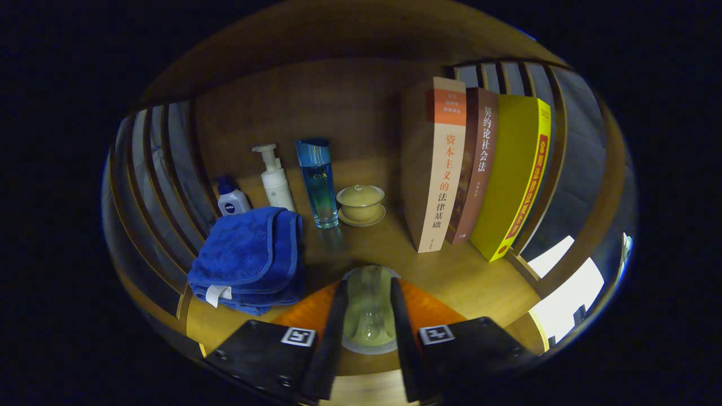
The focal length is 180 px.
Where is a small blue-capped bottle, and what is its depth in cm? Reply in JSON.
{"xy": [231, 200], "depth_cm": 28.1}
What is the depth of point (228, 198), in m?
0.278
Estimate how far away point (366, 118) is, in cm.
28.9
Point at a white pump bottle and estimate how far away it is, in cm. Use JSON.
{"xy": [276, 180], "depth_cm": 28.7}
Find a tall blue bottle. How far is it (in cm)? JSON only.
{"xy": [316, 183], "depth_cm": 28.5}
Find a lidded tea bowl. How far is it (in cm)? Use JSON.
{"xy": [361, 204], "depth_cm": 29.4}
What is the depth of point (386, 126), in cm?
30.4
